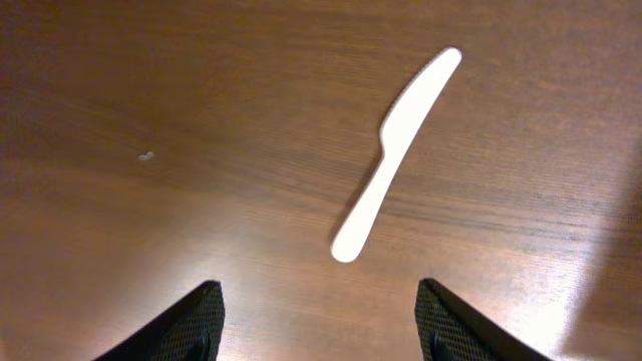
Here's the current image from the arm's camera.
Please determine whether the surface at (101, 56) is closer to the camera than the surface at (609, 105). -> Nope
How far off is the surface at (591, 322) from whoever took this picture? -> About 25.5 centimeters
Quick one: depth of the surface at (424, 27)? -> About 21.2 centimeters
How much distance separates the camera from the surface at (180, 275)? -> About 30.6 centimeters
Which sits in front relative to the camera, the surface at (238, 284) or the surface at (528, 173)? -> The surface at (528, 173)
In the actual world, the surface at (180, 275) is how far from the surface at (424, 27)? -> About 29.2 centimeters
